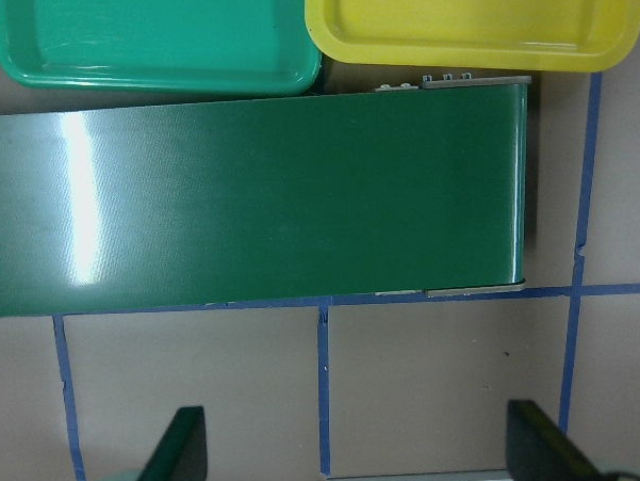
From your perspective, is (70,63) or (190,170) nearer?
(190,170)

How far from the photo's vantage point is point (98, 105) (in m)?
0.413

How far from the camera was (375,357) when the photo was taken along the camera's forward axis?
0.473 meters

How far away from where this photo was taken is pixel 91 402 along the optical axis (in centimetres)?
47.5

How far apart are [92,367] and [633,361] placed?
1.708 feet

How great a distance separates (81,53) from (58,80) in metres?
0.034

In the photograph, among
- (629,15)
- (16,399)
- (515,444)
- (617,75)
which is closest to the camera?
(515,444)

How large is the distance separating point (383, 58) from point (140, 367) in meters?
0.351

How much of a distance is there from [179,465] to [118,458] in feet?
1.439

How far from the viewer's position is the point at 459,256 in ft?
1.238

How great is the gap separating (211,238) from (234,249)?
19 mm

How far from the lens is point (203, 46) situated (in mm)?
402

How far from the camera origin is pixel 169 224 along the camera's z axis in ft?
1.205

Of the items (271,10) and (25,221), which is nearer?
(25,221)

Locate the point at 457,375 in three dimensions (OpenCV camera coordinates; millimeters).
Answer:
(133, 131, 481)

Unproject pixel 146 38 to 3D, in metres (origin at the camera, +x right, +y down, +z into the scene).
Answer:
(-0.141, -0.164, 0.400)

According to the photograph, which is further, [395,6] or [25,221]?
[395,6]

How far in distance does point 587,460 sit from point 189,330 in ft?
1.290

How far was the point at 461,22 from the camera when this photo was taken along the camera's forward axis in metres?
0.405

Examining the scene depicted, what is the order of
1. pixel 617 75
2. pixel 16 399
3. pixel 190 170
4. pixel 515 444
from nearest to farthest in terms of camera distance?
pixel 515 444 < pixel 190 170 < pixel 617 75 < pixel 16 399

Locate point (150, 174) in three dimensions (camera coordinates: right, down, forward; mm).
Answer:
(-123, -48, 360)

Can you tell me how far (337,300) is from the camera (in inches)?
18.02

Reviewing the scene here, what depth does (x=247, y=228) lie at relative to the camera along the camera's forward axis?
369 mm
